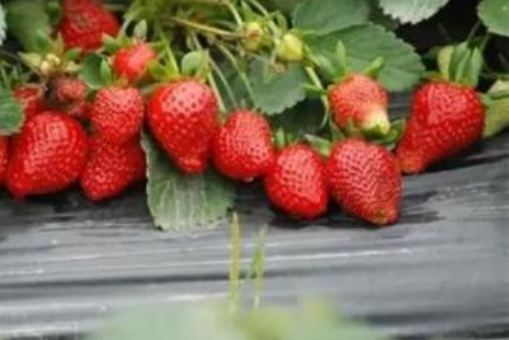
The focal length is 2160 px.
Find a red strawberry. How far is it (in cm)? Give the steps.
Position in the image: (183, 123)
Endpoints: (177, 82), (192, 173)
Size in pixels = √((192 − 177)² + (173 − 82)²) = 92 px
Physical size ≈ 3.9 cm
Depth = focal length × physical size ÷ size in pixels = 2160 × 3.9 ÷ 92 = 91.6 cm
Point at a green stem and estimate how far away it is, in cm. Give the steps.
Position in the image: (203, 27)
Endpoints: (166, 18), (237, 37)
Size in pixels = √((237 − 166)² + (37 − 18)²) = 73 px
Physical size ≈ 3.3 cm
Depth = focal length × physical size ÷ size in pixels = 2160 × 3.3 ÷ 73 = 97.6 cm
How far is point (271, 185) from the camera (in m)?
0.918
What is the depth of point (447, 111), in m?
0.941
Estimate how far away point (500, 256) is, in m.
0.887
